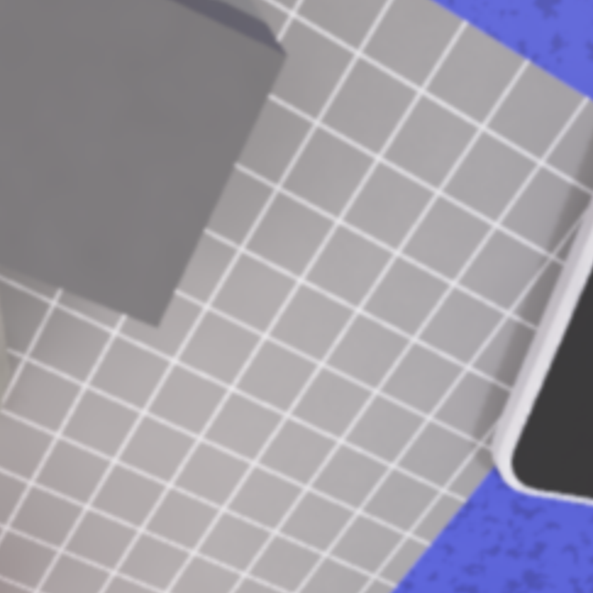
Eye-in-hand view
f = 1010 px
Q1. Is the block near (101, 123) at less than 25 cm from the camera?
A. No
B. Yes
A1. B

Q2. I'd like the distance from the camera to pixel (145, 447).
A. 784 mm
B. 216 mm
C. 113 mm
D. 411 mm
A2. B

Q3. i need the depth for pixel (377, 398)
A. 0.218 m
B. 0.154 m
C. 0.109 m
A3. A

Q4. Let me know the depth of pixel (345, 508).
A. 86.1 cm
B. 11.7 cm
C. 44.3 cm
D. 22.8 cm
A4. D

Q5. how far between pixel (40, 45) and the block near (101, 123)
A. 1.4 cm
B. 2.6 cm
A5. A

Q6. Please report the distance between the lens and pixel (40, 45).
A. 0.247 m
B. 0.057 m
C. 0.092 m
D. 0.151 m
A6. D

